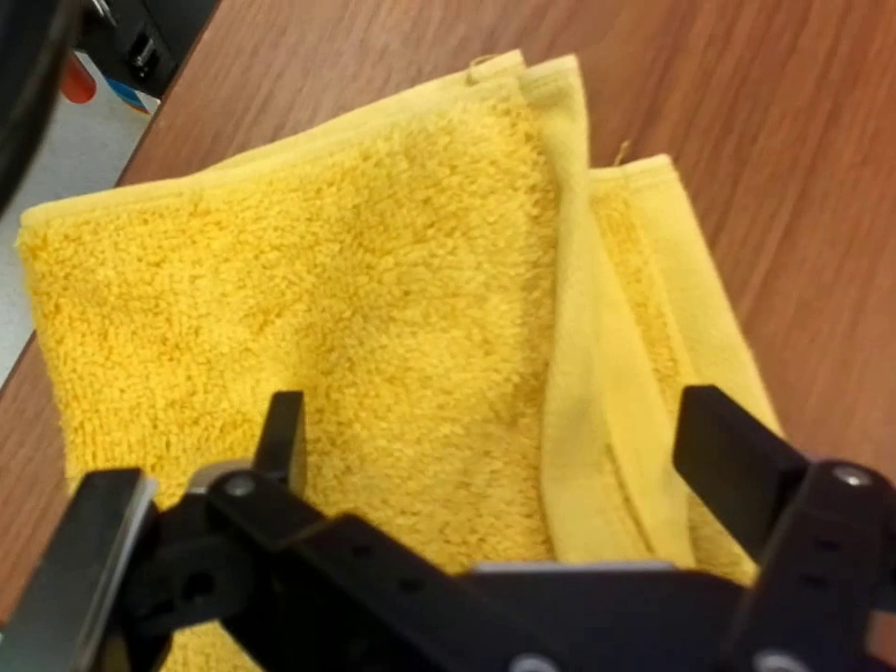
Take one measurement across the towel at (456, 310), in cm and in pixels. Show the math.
Real size ~ 18.8 cm
Opposite edges: (31, 297), (734, 320)
Apparent size = sqrt((734 - 31)**2 + (320 - 297)**2) = 703 px
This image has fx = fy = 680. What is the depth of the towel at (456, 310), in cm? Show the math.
Distance from the camera = focal length * real size / apparent size = 680 * 18.8 / 703 = 18.2 cm
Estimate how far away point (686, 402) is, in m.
0.157
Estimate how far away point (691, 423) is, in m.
0.156
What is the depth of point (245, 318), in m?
0.185
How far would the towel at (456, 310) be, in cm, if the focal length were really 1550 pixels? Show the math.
Distance from the camera = focal length * real size / apparent size = 1550 * 18.8 / 703 = 41.5 cm
